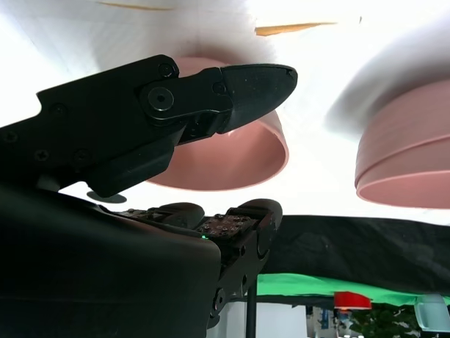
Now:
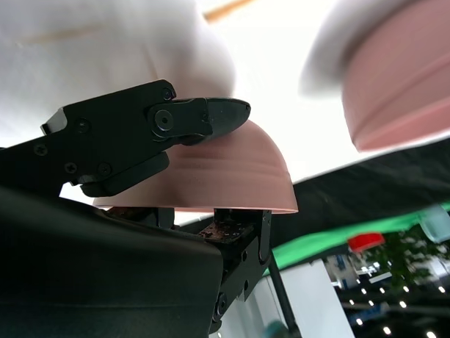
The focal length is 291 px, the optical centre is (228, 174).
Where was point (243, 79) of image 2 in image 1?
hidden
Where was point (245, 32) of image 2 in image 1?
[287, 54]
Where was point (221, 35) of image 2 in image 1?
[265, 50]
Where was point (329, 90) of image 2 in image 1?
[354, 134]
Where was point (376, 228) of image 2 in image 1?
[367, 294]
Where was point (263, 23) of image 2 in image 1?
[305, 52]
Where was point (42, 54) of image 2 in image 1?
[113, 16]
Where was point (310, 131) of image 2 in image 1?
[326, 169]
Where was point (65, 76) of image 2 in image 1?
[125, 40]
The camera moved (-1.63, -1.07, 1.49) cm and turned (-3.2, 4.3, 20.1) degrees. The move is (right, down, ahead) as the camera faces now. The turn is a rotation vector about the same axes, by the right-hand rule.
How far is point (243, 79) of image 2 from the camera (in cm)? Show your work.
Match in image 1: hidden, so can't triangulate
Depth ~ 20.8 cm
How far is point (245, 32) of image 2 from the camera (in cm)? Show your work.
Match in image 1: (287, 54)
Lens distortion: small
Without the rotation = (287, 54) rotated by (3.2, -4.3, -20.1) degrees = (218, 26)
Shift in x = 218 - 245 = -27 px
Pixels from centre = 218 - 228 = -10 px
Depth = (focal length * move right - pixels from centre * move ahead) / shift = (291 * (-1.63) - (-10) * 1.49) / (-27) = (-474.33 - (-14.9)) / (-27) = -459.43 / (-27) = 17.0 cm
